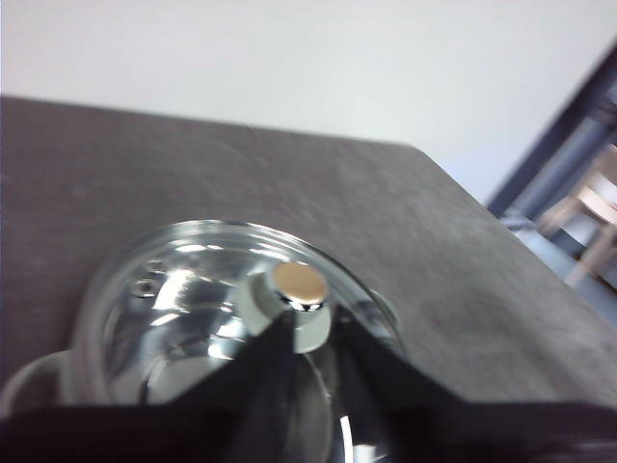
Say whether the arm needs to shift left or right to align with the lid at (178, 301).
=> Pretty sure it's left.
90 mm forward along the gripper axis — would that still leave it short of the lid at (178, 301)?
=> yep
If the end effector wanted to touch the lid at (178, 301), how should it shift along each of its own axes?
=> Shift 111 mm left, 105 mm down and 198 mm forward.
